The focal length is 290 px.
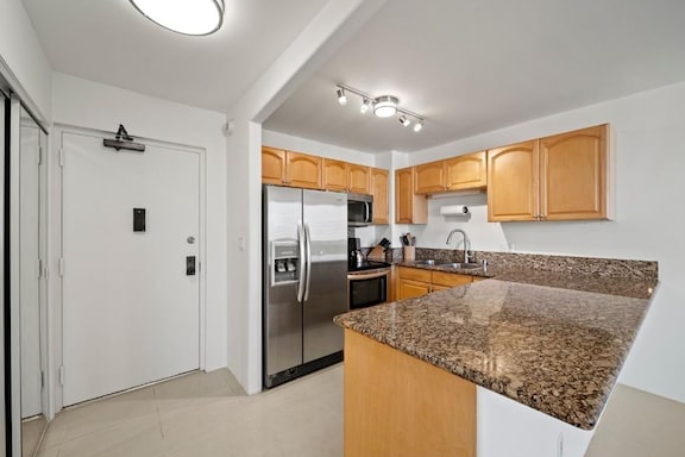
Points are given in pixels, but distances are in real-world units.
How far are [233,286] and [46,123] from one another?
1.70 m

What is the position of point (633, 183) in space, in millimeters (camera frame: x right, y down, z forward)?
(2347, -360, 2367)

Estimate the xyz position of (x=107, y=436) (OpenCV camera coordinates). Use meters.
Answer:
(-1.47, 1.30, 1.83)

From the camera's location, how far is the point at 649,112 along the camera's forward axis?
2294 millimetres

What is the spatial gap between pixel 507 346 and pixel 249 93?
7.74 ft

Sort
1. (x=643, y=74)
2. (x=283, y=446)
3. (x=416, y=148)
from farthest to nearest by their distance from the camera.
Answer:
(x=416, y=148)
(x=643, y=74)
(x=283, y=446)

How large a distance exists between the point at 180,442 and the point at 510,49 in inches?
122

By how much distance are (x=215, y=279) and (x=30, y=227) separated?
130 cm

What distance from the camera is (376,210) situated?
12.4 feet

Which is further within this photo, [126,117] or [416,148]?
[416,148]

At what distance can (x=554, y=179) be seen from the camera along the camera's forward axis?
2.52 metres

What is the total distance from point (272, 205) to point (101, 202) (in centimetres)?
129

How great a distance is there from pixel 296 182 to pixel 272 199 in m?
0.68

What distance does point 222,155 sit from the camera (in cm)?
275

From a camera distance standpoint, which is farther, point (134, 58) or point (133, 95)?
point (133, 95)

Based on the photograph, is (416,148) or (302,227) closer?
(302,227)

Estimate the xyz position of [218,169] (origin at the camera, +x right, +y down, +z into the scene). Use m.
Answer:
(-1.16, -0.55, 2.73)

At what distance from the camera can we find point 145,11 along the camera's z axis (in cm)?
138

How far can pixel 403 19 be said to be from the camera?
59.6 inches

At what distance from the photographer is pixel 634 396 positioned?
2.27 m

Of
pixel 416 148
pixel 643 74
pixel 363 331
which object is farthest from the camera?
pixel 416 148

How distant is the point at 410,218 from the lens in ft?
12.1

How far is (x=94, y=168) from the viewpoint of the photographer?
222cm
